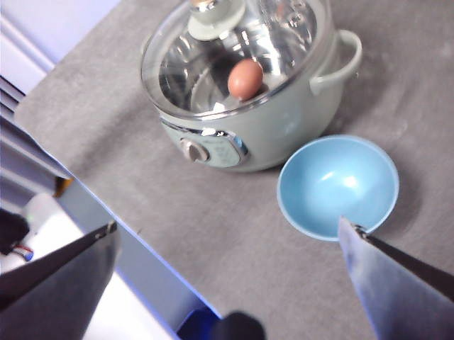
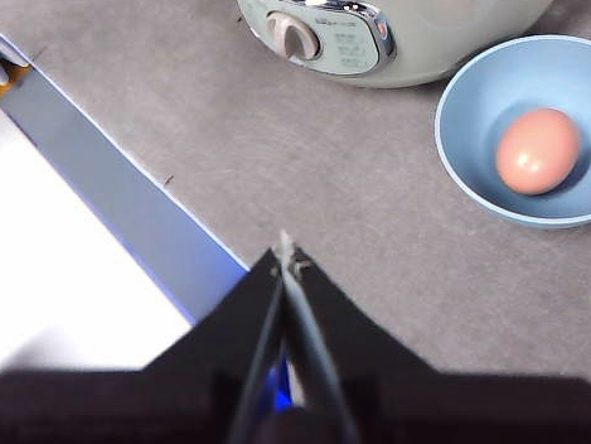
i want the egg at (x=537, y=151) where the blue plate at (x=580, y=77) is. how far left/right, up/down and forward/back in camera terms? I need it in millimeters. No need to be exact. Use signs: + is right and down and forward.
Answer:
(35, -46, 19)
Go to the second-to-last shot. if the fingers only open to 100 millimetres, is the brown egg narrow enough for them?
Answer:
yes
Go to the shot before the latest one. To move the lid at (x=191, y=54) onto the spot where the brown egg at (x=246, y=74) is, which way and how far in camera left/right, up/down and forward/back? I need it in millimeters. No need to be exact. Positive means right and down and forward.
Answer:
(78, 44, -51)
